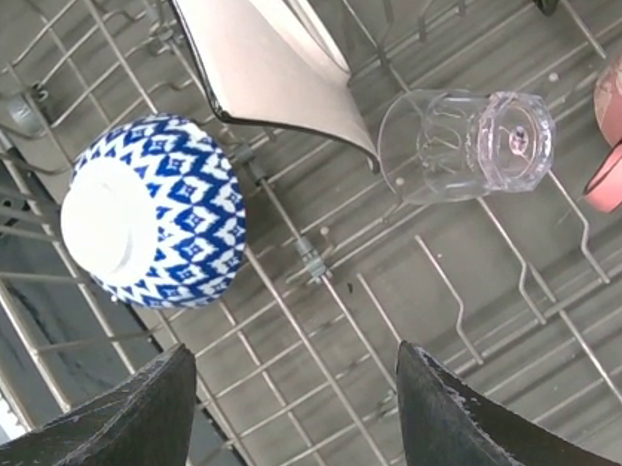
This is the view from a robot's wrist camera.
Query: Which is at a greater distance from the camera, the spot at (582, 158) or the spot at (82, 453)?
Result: the spot at (582, 158)
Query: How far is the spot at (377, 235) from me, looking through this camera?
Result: 15.4 inches
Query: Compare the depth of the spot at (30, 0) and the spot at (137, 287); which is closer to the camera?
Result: the spot at (137, 287)
